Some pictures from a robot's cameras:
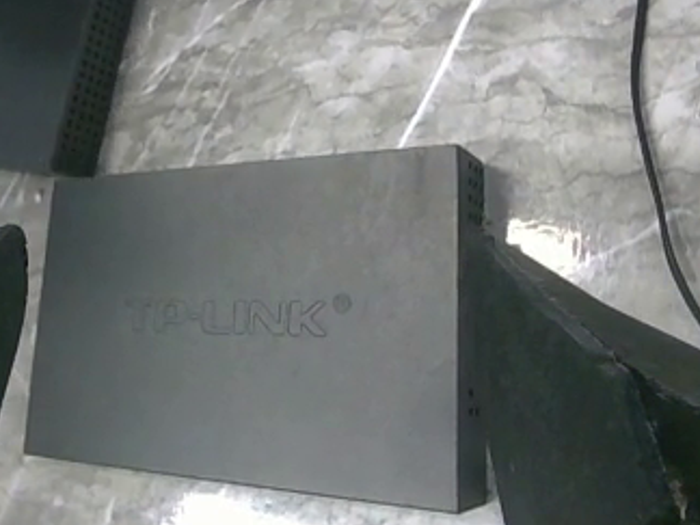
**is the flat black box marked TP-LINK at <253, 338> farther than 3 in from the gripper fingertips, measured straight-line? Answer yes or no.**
yes

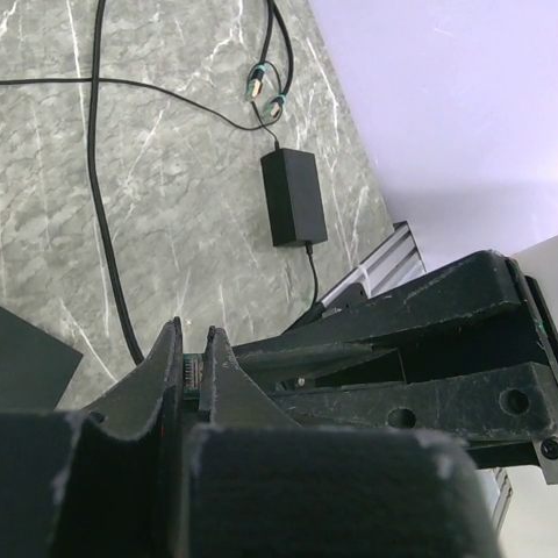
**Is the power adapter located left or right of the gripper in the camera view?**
right

